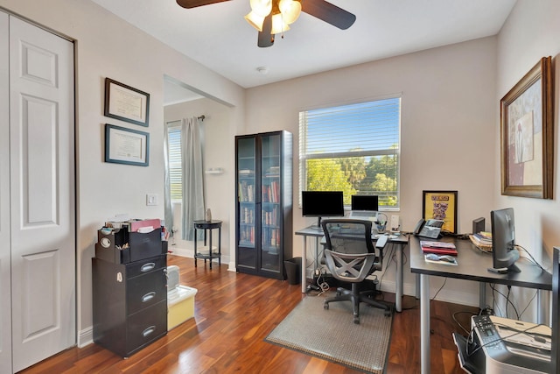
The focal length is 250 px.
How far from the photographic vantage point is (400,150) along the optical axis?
2.98m

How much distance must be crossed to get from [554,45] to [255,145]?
2.91 m

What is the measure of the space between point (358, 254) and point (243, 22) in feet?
7.84

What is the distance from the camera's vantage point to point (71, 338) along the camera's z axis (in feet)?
6.51

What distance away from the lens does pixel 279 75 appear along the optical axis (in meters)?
3.49

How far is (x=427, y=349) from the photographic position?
1.57 meters

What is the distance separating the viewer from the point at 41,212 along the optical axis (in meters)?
1.84

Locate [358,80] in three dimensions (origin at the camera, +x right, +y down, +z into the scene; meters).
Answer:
(0.98, -1.34, 3.19)

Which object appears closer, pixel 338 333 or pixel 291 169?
pixel 338 333

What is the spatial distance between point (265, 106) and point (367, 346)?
10.4 feet

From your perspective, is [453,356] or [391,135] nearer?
[453,356]

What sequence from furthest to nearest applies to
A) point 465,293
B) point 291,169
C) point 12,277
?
point 291,169 > point 465,293 > point 12,277

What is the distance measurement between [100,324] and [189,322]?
0.70 m

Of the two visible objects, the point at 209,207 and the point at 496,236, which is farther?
the point at 209,207

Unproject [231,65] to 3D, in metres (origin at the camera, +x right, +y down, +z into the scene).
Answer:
(-0.61, -1.52, 3.18)

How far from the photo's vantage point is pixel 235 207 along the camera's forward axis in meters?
3.75

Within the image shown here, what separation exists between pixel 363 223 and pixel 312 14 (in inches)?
65.7

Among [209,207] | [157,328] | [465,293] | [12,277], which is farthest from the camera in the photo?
[209,207]

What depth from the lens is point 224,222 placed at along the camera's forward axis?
13.7 ft

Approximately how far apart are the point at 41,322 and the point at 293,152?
2993mm

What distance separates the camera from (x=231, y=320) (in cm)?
239

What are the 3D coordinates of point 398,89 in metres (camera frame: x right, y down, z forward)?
(1.38, -1.13, 2.97)

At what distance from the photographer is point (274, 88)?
374cm
